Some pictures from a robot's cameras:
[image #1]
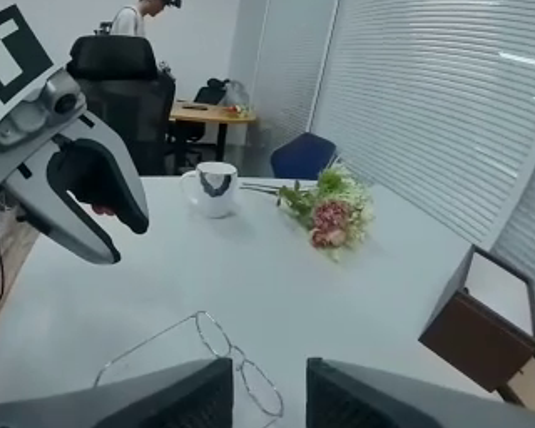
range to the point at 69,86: 14.2 centimeters
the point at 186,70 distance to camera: 288.4 centimeters
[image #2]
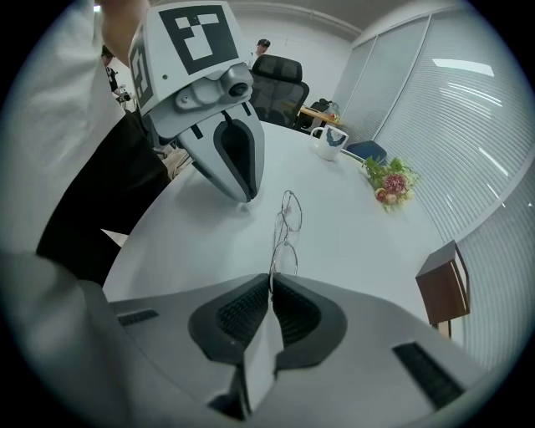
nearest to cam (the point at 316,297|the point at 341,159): the point at 316,297
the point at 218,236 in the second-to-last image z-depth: 43.2 centimeters
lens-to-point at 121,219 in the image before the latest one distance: 21.0 centimeters
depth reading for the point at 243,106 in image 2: 11.4 centimeters
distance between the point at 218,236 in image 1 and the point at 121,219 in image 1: 23.0 centimeters
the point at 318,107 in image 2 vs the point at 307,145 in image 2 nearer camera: the point at 307,145 in image 2
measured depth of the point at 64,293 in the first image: 25.7 centimeters
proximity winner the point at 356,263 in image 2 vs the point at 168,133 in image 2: the point at 168,133 in image 2
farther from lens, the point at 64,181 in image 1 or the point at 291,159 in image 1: the point at 291,159 in image 1
